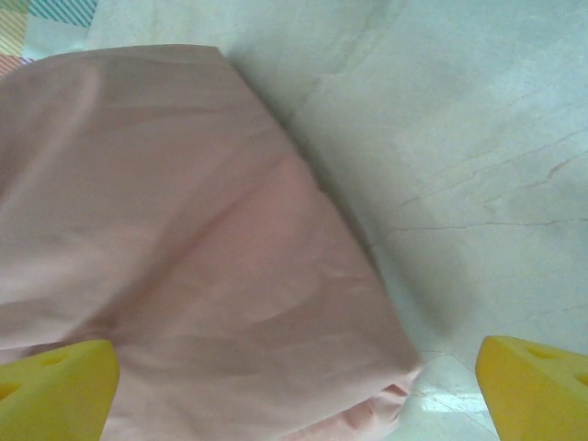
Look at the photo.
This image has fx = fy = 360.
Distance of the spot at pixel (536, 68) from the lens? Measure in m. Reply in plain English.
The spot at pixel (536, 68) sits 0.172m from the camera.
Estimate the distance between the camera and the spot at pixel (454, 174). Measure in m. Reply in plain English.
In this image, the depth of the spot at pixel (454, 174) is roughly 0.206m.
Estimate the distance that separates the spot at pixel (244, 412) and the spot at pixel (536, 68). Measure in m. Reply in plain English.
The distance of the spot at pixel (244, 412) from the spot at pixel (536, 68) is about 0.212m.
Camera-wise, the spot at pixel (556, 179) or the spot at pixel (352, 103), which is closer? Reply in plain English.
Looking at the spot at pixel (556, 179) and the spot at pixel (352, 103), what sits nearer the lens is the spot at pixel (556, 179).
